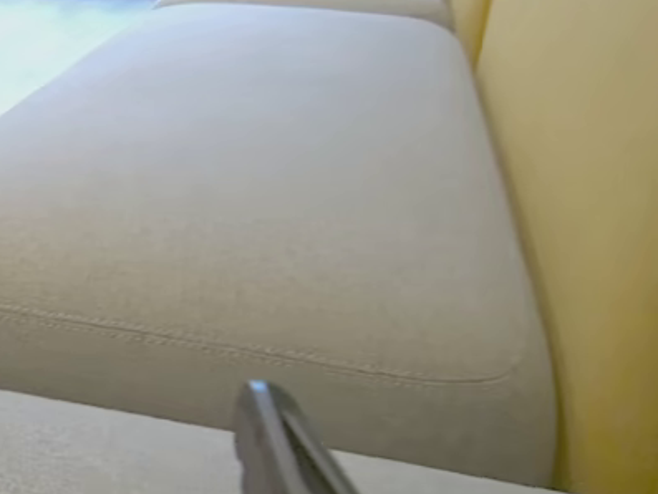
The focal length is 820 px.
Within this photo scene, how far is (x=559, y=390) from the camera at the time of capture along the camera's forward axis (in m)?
0.582

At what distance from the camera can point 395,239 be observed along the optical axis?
2.108 ft

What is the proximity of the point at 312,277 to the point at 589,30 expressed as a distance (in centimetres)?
32.9

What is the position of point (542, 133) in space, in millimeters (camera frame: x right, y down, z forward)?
(174, -97, 807)

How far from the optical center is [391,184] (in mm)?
728

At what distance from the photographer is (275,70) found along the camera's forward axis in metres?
1.005

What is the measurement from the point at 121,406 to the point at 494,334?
239 millimetres

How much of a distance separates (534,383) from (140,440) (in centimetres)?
26.4

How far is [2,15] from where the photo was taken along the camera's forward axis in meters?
2.696

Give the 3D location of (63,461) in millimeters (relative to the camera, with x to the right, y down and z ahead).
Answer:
(-112, 95, 345)

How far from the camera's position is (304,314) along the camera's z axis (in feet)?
1.828

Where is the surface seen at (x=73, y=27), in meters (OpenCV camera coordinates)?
(-0.793, -0.713, 2.570)

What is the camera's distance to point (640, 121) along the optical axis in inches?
22.85

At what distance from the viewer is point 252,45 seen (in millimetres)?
1103

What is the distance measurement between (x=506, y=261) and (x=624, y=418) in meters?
0.168

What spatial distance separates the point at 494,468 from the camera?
53.7 cm

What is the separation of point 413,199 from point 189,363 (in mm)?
251
